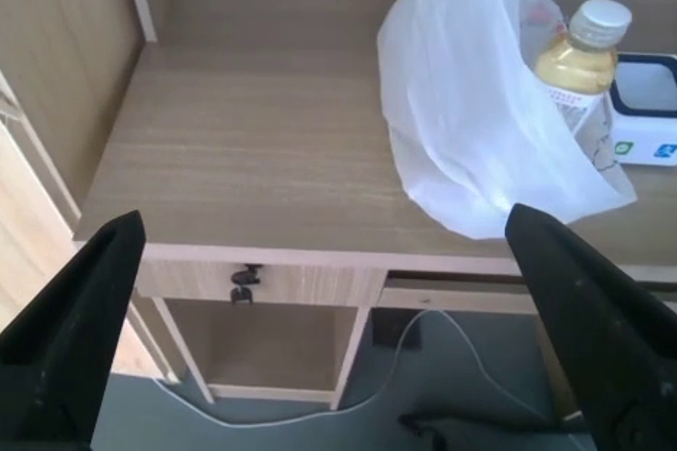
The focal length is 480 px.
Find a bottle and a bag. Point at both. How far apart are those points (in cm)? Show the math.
Bottle: pixel (576, 64), depth ≈ 37.9 cm
Bag: pixel (489, 153), depth ≈ 39.1 cm
Gap across the image ≈ 9.6 cm
Depth gap = 39.1 - 37.9 = 1.2 cm
Distance = √(gap across the image² + depth gap²) = √(9.6² + 1.2²) = 9.7 cm
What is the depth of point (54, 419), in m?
0.082
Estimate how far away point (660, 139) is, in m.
0.471
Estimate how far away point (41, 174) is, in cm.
47.6
